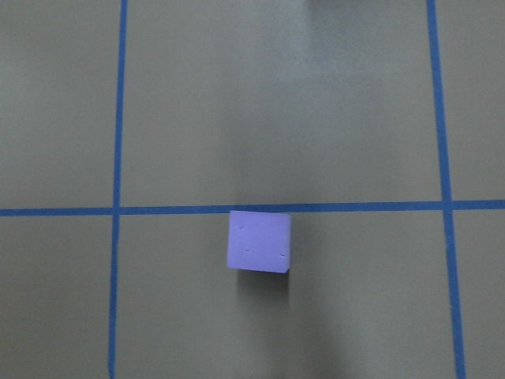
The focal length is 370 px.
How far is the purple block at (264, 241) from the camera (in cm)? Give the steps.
Real size ≈ 6.4 cm
Edge pixels: (229, 239), (289, 243)
Size in pixels = √((289 − 229)² + (243 − 239)²) = 60 px
Distance = focal length × real size ÷ size in pixels = 370 × 6.4 ÷ 60 = 39.5 cm
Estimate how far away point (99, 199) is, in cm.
48.2
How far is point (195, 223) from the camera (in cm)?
45.6
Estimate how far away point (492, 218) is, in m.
0.40
